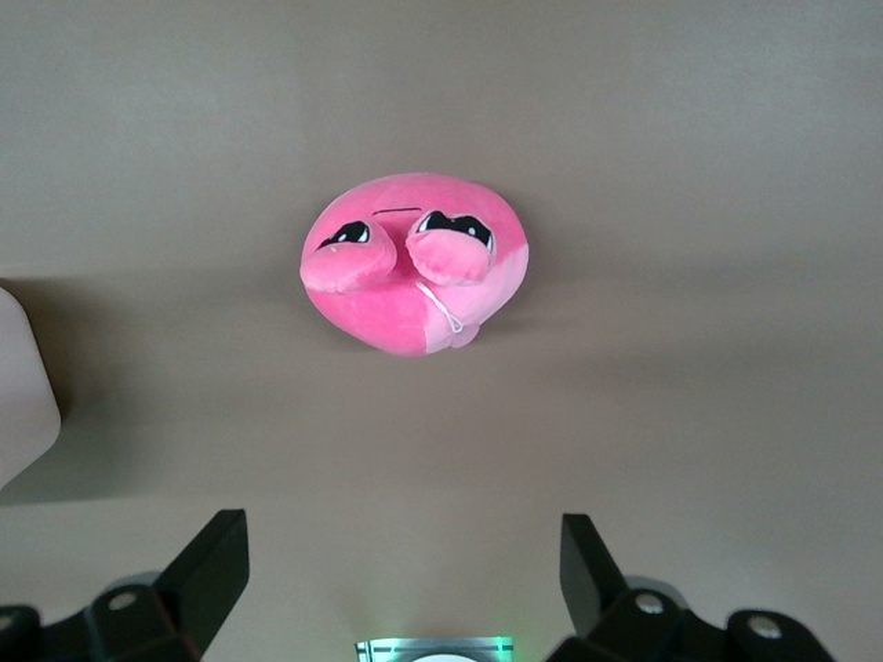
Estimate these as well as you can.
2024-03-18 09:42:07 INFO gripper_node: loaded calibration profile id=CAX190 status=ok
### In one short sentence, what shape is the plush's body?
The plush's body is rounded, like a slightly squashed ball.

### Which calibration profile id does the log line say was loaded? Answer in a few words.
Profile CAX190

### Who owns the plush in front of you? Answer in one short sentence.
I can't tell who owns the plush from a photo.

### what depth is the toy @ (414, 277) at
Approximately 35.7 cm.

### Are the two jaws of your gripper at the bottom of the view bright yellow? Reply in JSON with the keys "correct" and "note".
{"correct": false, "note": "The gripper's jaws are black, not bright yellow."}

